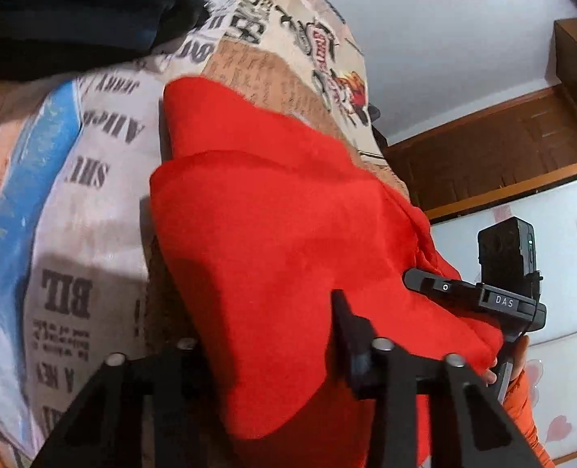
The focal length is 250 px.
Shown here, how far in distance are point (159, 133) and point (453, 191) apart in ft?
6.408

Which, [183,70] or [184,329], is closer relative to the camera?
[184,329]

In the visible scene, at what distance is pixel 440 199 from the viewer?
162.3 centimetres

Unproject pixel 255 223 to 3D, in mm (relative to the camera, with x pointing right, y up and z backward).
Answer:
(-13, 4, -97)

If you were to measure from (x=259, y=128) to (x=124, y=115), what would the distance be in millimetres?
88

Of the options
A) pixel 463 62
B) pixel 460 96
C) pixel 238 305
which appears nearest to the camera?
pixel 238 305

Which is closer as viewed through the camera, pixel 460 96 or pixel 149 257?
pixel 149 257

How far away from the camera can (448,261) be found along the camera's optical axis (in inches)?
42.10

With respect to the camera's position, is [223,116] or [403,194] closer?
[223,116]

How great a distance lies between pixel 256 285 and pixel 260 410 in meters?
0.046

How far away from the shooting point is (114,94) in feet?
0.369

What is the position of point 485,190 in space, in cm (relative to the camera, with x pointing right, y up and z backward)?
(140.1, 30.6, -134.9)

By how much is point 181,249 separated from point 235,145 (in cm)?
6.8

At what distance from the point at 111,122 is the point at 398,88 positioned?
1.934 m

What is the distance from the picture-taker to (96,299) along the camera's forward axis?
0.087m

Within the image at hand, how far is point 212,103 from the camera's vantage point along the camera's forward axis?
0.123 m

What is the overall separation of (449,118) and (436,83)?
1.361 ft

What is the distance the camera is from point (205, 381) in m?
0.071

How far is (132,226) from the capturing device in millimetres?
106

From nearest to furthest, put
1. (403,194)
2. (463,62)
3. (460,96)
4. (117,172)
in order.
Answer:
(117,172)
(403,194)
(463,62)
(460,96)

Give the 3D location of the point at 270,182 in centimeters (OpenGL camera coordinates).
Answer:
(-0.8, 2.3, -11.0)

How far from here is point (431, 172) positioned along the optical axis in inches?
67.76

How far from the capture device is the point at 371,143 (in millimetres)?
490
